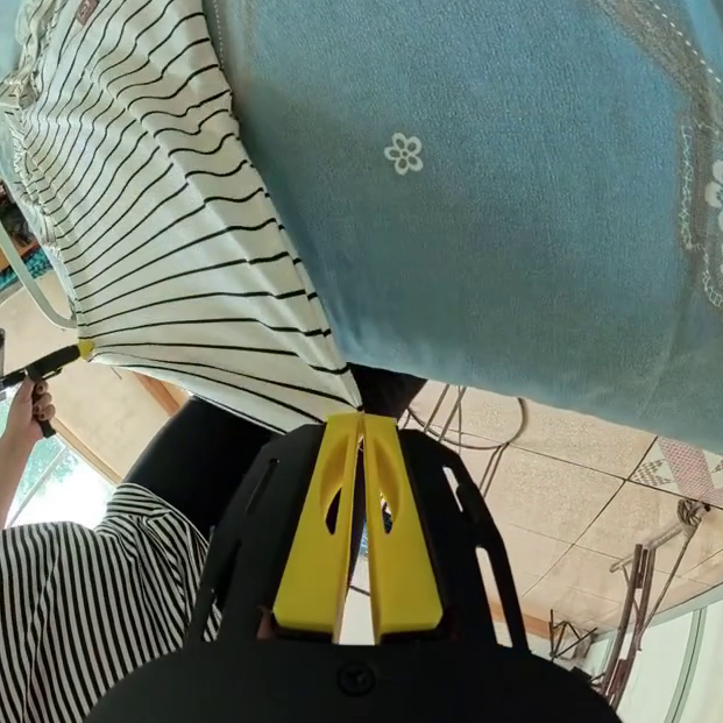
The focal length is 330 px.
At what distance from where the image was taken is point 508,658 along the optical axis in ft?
0.122

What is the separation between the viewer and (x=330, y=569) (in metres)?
0.060

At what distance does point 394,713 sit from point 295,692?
0.016 meters

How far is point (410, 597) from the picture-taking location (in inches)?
2.15

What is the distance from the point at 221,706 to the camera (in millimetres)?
28

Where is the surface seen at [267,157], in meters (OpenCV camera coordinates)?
(-0.050, -0.114, 0.161)

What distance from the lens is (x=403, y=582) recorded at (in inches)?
2.28

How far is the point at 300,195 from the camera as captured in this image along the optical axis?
170mm

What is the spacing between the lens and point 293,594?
5.5 cm

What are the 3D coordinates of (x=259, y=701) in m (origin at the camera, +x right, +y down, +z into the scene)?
(-0.016, 0.051, 0.030)

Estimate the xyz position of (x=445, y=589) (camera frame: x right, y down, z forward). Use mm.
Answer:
(18, 47, 56)

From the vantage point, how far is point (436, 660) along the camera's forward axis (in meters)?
0.038

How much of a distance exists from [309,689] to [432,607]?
3.0 cm

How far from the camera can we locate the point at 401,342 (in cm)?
19.9
